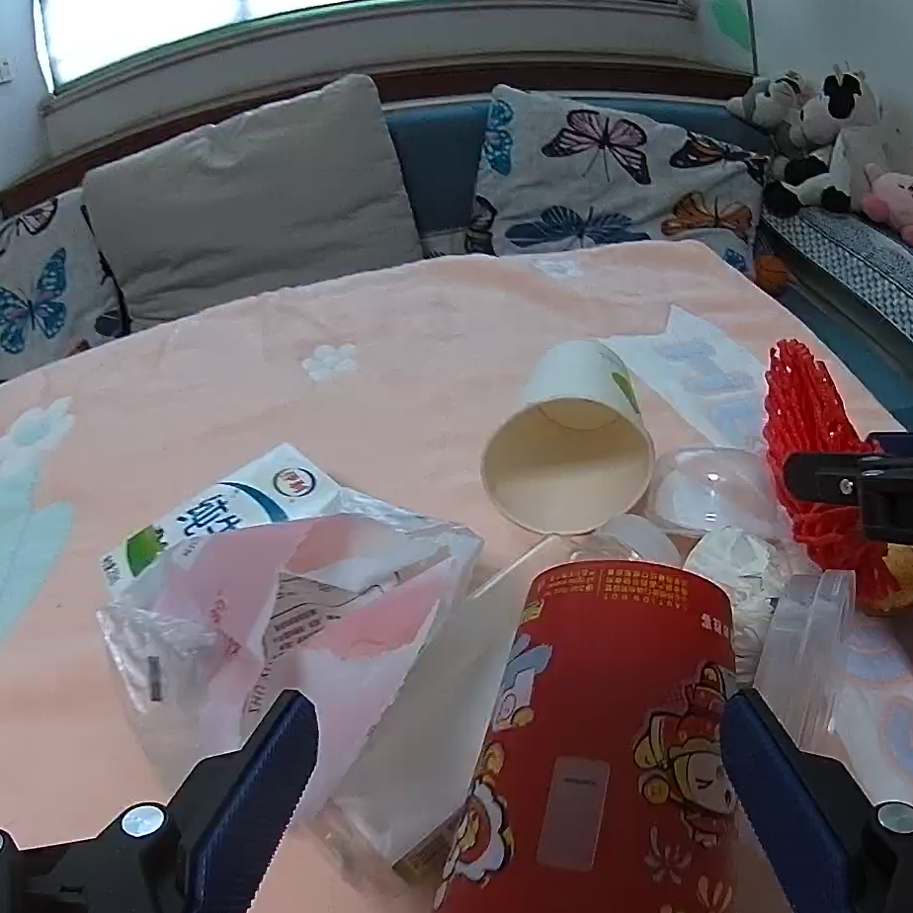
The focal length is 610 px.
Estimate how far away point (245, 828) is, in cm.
8.1
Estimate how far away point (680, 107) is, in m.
1.06
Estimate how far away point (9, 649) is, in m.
0.24
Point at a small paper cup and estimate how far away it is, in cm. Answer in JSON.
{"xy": [566, 464], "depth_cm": 25.7}
